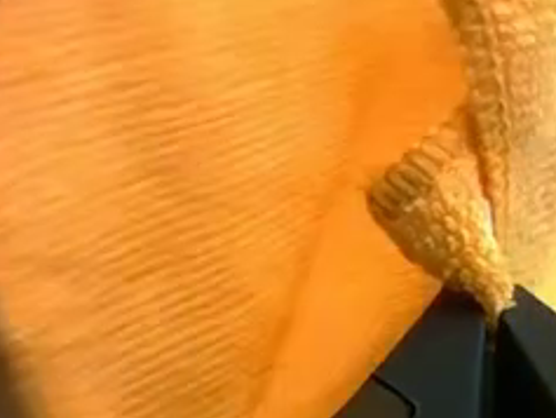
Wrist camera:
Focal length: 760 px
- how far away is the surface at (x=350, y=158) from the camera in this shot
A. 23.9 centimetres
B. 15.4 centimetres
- B
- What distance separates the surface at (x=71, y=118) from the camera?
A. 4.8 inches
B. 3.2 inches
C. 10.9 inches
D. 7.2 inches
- A
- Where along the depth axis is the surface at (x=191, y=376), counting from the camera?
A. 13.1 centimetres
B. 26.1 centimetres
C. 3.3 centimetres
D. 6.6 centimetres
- A
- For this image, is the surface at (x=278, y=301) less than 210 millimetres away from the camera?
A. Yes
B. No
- A
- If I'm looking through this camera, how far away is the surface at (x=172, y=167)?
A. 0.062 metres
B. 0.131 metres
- B
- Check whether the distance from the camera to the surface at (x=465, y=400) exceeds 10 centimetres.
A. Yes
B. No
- B
